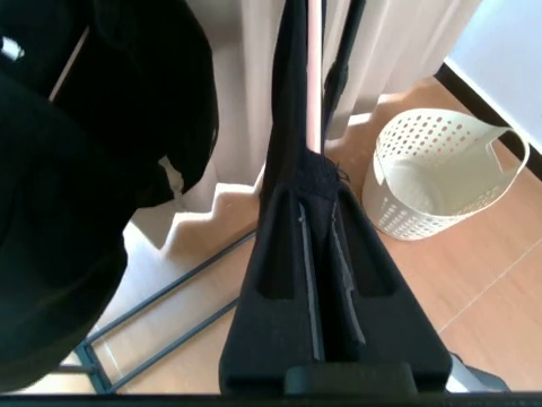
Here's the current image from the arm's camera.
depth order the point at (460,216) vs the point at (223,191) - farther = The point at (223,191)
camera range to the point at (202,384) = 111 cm
nearer to lens (the point at (480,228) / the point at (62,145)) = The point at (62,145)
the point at (521,313) depth estimate = 123 cm
camera-to-point at (210,352) distance = 115 cm
